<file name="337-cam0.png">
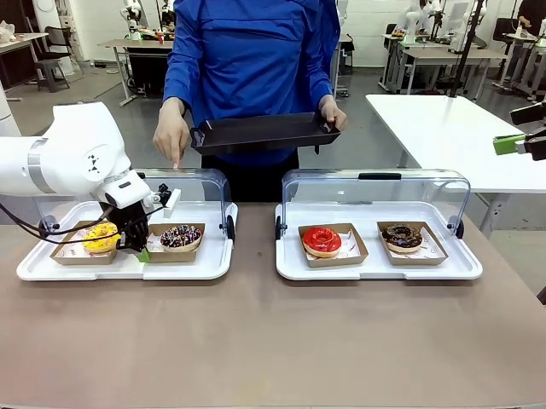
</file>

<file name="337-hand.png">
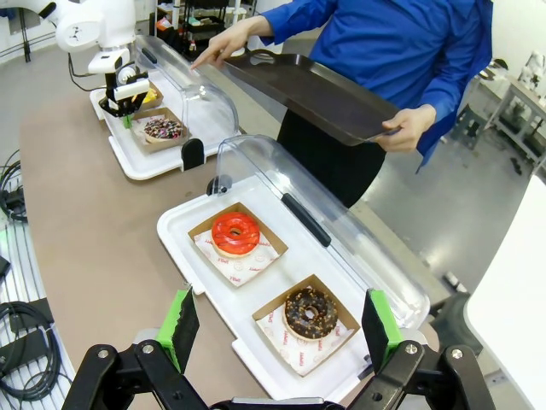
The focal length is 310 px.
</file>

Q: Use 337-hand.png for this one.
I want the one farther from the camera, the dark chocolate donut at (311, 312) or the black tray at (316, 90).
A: The black tray.
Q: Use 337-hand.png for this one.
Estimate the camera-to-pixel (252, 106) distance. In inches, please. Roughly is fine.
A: 98 inches.
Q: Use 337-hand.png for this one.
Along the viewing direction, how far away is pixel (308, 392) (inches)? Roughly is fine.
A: 17 inches.
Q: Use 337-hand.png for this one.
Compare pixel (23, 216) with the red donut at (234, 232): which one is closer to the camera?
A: The red donut at (234, 232).
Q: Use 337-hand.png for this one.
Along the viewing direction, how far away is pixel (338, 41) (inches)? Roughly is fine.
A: 27 inches.
